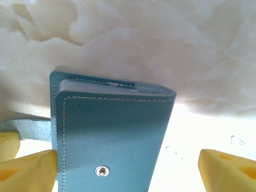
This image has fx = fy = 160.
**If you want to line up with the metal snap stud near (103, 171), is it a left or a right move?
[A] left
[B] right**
A

